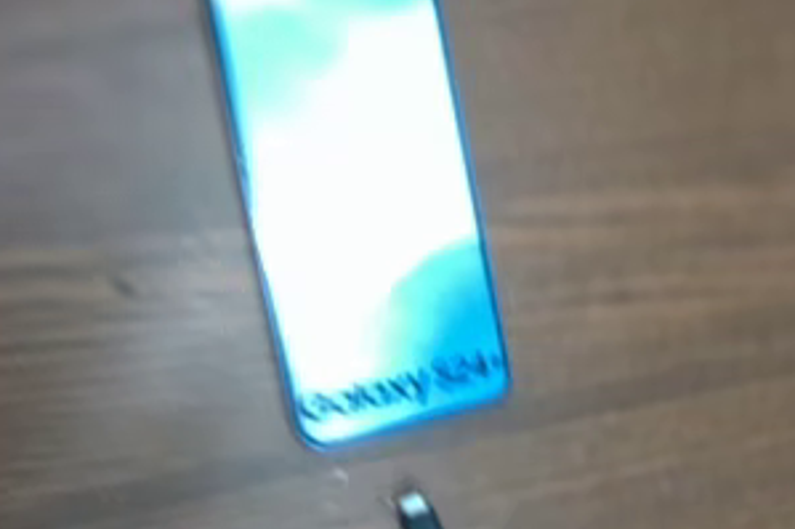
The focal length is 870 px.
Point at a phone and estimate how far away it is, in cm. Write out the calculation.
Position in the image: (325, 22)
Edge pixels: (244, 205), (466, 160)
Apparent span = √((466 - 244)² + (205 - 160)²) = 227 px
Actual span ≈ 7.5 cm
Depth = focal length × actual span / apparent span = 870 × 7.5 / 227 = 28.7 cm
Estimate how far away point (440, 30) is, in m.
0.293
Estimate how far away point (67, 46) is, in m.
0.252
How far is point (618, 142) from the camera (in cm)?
33.2
